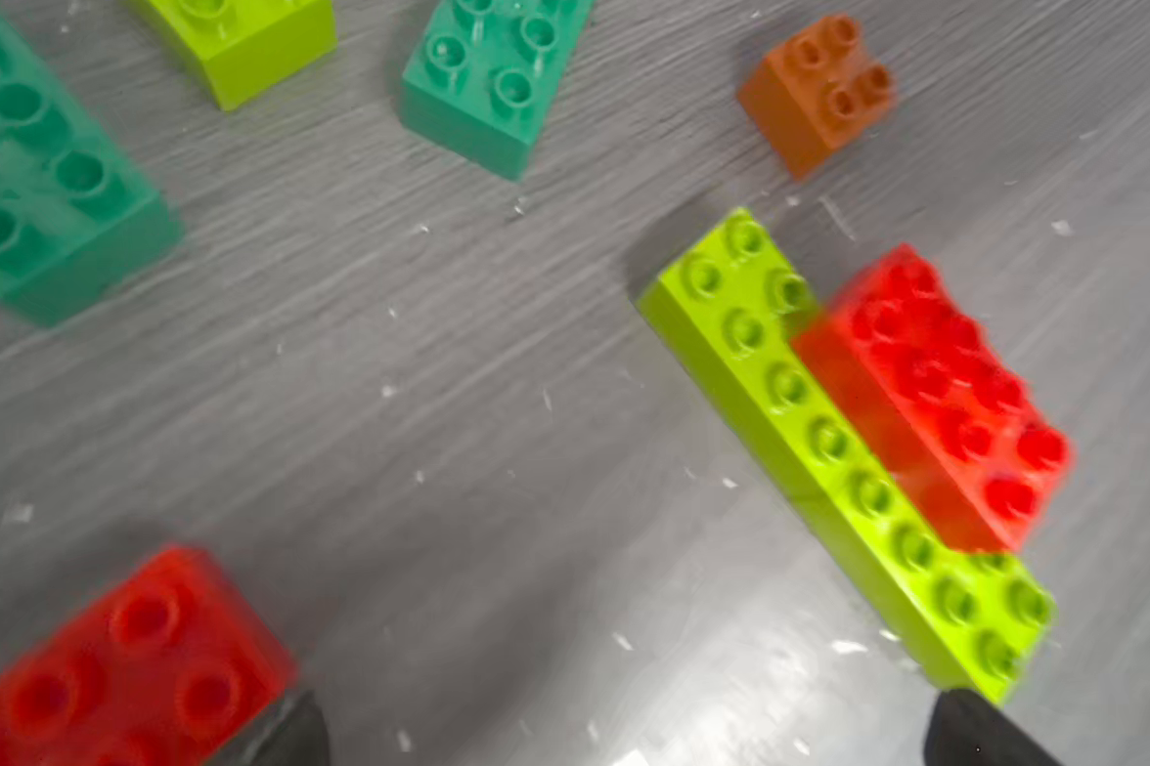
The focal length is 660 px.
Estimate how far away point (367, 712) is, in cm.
13.2
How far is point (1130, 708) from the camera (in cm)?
19.6
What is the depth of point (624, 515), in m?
0.159
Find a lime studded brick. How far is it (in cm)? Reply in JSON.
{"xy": [965, 610], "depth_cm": 15.9}
